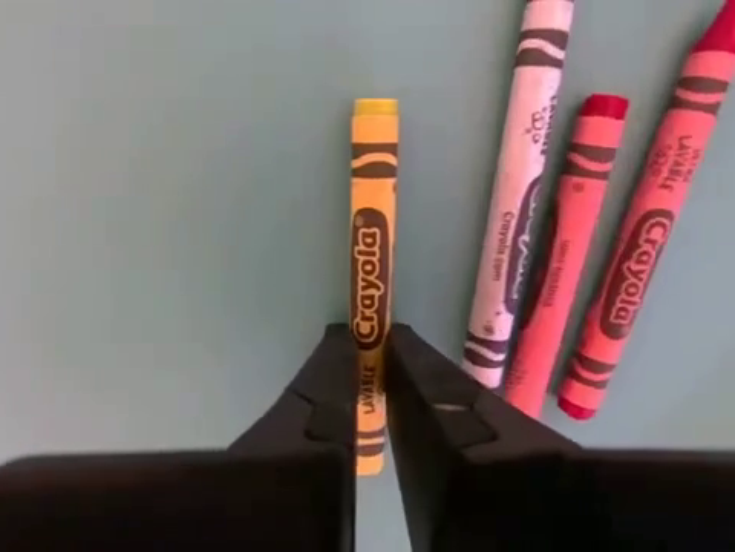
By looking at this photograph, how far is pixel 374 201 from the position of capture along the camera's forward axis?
0.302 feet

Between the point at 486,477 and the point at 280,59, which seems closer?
the point at 486,477

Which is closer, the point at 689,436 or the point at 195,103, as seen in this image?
the point at 195,103

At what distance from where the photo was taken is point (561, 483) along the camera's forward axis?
0.04 m

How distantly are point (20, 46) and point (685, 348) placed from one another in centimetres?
15.6

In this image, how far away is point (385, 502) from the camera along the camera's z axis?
12.3 cm

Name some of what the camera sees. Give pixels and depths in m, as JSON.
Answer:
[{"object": "yellow crayon", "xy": [369, 292], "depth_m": 0.096}]

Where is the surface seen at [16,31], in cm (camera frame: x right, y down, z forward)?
(-6.3, -4.4, 8.4)

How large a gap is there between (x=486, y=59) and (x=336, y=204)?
0.04 metres

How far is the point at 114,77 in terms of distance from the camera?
8.9cm

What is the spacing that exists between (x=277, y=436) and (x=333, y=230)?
0.167 feet

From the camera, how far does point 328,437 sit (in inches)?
2.45

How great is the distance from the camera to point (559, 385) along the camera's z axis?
0.400ft

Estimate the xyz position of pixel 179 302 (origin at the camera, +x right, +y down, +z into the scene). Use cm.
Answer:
(-3.9, 0.6, 10.1)

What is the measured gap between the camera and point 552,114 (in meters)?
0.10

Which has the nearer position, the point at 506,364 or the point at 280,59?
the point at 280,59

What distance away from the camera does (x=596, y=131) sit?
0.326 ft

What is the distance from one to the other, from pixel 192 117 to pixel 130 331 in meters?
0.04
